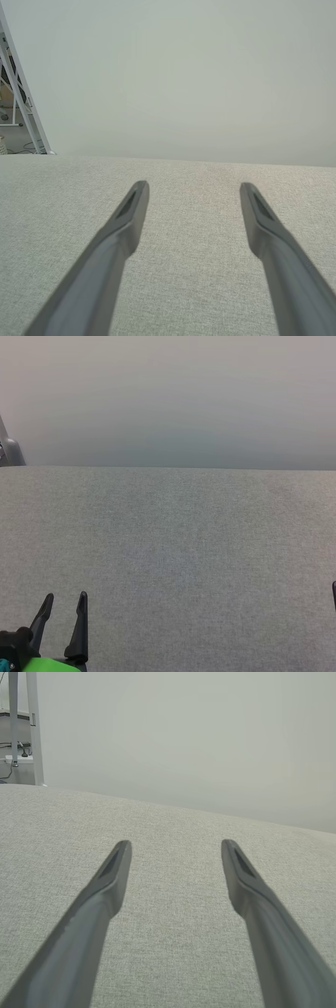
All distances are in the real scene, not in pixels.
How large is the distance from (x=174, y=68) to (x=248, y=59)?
0.197 metres

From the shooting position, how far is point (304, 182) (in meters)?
0.386

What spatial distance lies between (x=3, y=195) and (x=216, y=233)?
1.267 ft

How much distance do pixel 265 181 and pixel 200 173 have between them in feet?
0.400

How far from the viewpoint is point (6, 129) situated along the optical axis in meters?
2.313

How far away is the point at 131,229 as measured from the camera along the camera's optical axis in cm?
8.3

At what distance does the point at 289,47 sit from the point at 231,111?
20.3 centimetres

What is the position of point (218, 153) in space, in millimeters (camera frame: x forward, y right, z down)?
(705, 157, -47)

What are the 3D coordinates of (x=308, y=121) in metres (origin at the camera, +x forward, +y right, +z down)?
(0.571, 0.368, -0.122)

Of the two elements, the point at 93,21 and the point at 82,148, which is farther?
the point at 82,148

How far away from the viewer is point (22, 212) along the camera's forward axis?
0.371 m

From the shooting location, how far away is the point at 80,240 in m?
0.305

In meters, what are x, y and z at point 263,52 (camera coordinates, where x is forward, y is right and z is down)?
(0.535, 0.232, -0.282)

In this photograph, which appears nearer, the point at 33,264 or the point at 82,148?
the point at 33,264

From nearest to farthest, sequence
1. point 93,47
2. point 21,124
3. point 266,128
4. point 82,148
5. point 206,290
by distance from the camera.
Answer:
point 206,290
point 266,128
point 93,47
point 82,148
point 21,124

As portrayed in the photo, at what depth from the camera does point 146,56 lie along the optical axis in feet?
2.106

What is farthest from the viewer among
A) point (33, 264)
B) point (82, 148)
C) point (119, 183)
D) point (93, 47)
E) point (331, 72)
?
point (82, 148)

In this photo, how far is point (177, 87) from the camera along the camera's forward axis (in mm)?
654

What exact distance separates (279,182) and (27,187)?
0.462 meters

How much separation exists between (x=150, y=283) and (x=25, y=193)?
0.305 metres

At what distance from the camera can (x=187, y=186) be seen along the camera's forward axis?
0.398 m

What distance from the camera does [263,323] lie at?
0.197 meters

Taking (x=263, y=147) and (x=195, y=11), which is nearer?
(x=195, y=11)
